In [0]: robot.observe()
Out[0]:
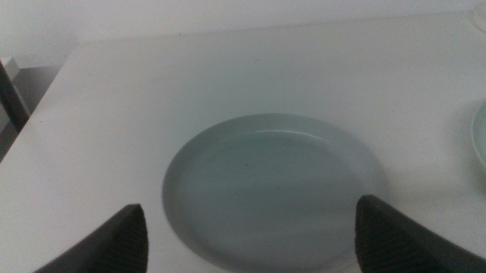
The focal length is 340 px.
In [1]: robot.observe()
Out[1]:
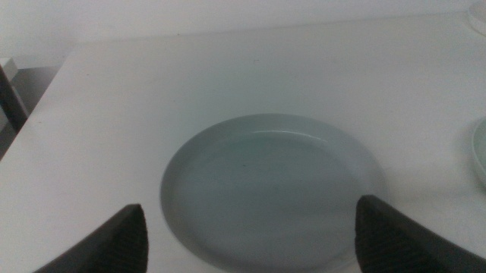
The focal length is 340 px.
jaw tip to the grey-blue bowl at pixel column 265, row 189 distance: 7.4 inches
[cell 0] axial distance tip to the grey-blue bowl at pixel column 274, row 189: 6.6 inches
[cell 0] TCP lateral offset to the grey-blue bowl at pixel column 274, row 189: right by 1.0 inches
